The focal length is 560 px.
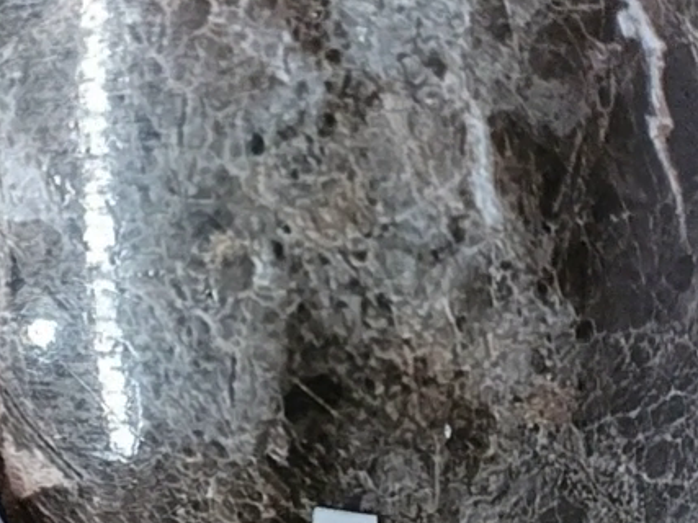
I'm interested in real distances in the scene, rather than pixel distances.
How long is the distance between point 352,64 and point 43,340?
0.067 metres

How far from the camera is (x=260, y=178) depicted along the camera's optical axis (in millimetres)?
81

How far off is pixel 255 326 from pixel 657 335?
0.068 metres

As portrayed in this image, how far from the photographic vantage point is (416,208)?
0.082m

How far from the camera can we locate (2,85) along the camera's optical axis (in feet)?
0.252

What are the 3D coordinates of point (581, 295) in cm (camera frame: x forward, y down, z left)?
(8.5, 0.5, -3.7)

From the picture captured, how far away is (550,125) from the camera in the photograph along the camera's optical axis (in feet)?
0.263

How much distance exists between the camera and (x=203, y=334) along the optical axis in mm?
84

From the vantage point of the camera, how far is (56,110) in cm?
7.8

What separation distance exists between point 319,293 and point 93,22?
0.182 ft

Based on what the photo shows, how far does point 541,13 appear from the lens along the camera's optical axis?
0.077 m

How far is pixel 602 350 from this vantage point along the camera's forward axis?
0.284ft

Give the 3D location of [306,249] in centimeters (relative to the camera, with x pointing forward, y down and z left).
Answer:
(8.3, -0.2, 0.6)

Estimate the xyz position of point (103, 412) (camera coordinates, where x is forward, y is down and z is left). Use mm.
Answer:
(86, 25, 42)

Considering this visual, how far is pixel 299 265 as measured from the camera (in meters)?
0.083

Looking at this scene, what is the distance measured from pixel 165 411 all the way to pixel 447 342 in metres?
0.047
